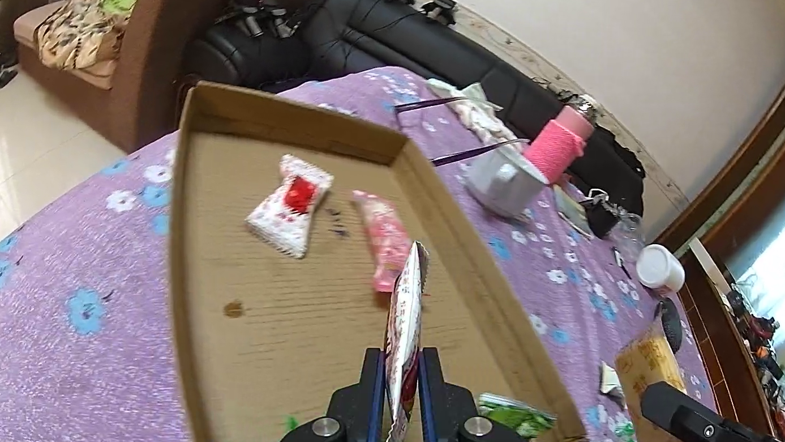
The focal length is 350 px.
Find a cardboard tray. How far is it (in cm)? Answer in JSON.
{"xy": [273, 331], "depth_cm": 16.4}
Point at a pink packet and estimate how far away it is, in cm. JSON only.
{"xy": [390, 242], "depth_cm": 22.0}
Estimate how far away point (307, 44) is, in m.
1.257
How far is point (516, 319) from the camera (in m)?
0.236
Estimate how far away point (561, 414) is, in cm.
20.1
